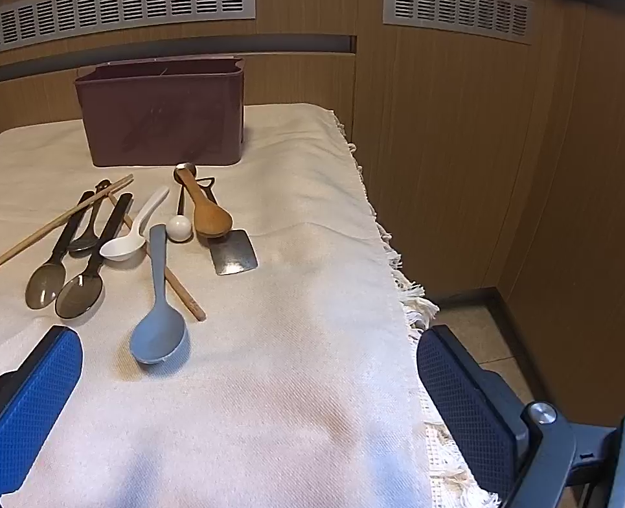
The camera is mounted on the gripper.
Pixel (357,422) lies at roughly 19.5 centimeters from the camera.
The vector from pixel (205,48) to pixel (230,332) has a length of 46.3 centimeters.
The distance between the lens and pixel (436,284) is 87.8 centimeters.
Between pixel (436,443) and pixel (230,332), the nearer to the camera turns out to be pixel (436,443).
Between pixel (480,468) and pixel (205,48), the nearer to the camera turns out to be pixel (480,468).
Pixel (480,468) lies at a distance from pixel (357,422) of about 12.6 centimeters.
